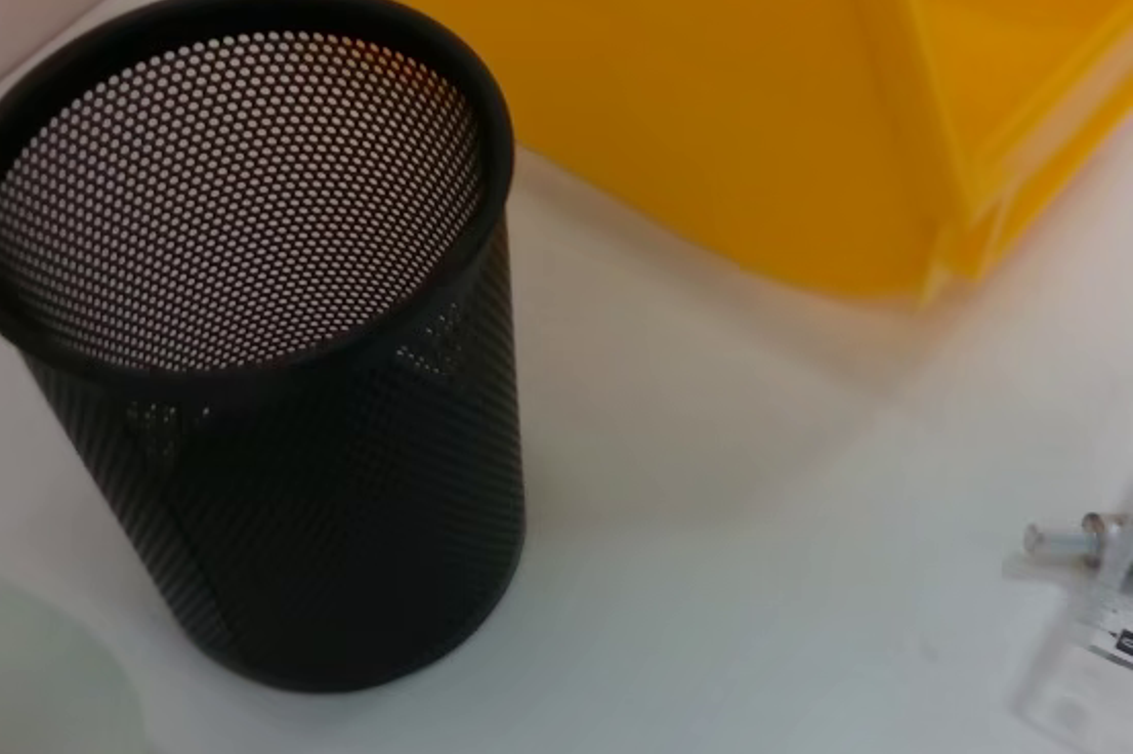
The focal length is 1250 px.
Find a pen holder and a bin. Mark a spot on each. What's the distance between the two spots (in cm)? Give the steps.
Pen holder: pixel (283, 388), depth ≈ 16.7 cm
Bin: pixel (722, 117), depth ≈ 25.9 cm
Difference in the image plane ≈ 9.9 cm
Depth difference = 25.9 - 16.7 = 9.2 cm
Distance = √(difference in the image plane² + depth difference²) = √(9.9² + 9.2²) = 13.5 cm
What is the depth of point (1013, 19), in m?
0.327
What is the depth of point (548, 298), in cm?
30.0
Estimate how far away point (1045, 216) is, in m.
0.301
